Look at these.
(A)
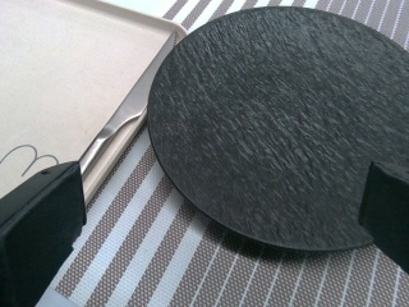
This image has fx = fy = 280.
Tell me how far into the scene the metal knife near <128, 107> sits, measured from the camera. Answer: 228mm
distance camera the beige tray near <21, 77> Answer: 251mm
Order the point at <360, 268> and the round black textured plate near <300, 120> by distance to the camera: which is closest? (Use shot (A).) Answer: the point at <360, 268>
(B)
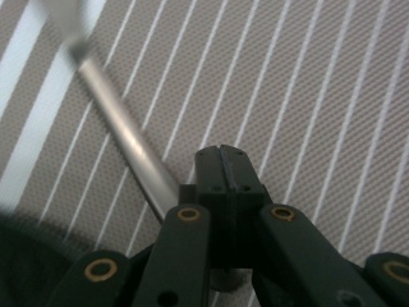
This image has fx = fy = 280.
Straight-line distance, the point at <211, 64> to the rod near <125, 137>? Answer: 46mm
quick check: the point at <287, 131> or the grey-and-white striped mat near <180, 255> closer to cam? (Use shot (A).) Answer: the grey-and-white striped mat near <180, 255>
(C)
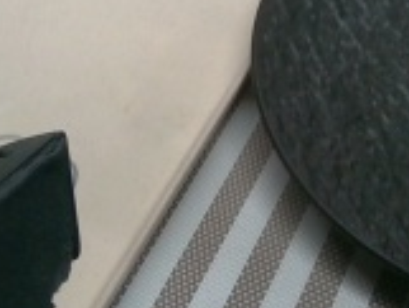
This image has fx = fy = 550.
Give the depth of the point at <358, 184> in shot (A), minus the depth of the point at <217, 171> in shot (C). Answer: -40mm
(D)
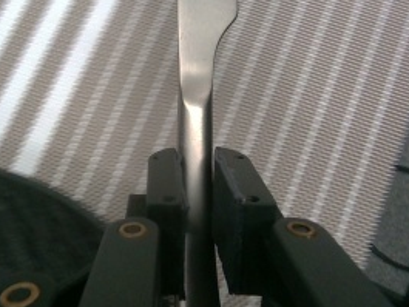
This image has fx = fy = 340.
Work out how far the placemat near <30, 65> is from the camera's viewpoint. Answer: 160mm
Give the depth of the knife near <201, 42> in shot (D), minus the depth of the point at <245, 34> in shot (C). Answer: -148mm
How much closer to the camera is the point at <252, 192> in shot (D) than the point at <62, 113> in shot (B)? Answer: 33mm
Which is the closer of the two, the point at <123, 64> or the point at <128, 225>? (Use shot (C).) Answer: the point at <128, 225>
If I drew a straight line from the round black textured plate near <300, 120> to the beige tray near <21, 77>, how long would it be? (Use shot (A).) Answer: 250mm
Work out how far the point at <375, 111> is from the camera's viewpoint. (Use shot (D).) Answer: 166mm
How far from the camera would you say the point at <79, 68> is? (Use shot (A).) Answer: 253mm
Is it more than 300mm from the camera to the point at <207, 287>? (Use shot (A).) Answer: no
